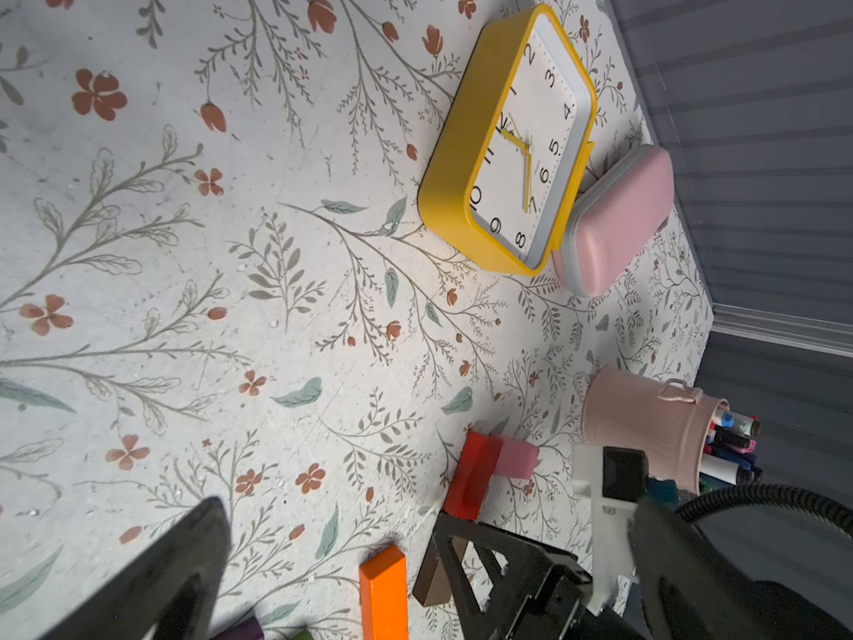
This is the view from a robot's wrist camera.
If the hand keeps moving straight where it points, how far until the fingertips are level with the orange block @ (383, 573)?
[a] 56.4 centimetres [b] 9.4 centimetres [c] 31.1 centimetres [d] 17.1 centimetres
b
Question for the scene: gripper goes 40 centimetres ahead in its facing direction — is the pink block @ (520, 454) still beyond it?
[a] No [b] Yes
a
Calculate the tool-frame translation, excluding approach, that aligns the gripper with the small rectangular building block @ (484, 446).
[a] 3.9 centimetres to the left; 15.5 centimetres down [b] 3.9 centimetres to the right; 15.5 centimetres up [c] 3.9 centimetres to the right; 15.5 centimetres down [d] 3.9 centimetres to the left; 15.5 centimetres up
c
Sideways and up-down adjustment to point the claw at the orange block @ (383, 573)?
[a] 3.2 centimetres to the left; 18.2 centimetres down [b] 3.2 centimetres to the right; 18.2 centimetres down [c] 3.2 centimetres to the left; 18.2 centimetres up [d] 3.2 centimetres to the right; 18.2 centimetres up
a
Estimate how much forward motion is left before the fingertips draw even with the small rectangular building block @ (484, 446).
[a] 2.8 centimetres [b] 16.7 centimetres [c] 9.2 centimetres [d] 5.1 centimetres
b
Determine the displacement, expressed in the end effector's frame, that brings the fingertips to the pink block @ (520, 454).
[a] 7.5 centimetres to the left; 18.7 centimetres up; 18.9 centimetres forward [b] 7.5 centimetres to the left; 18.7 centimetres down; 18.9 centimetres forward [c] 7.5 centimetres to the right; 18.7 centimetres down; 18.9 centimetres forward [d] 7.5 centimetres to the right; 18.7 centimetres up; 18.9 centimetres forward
c
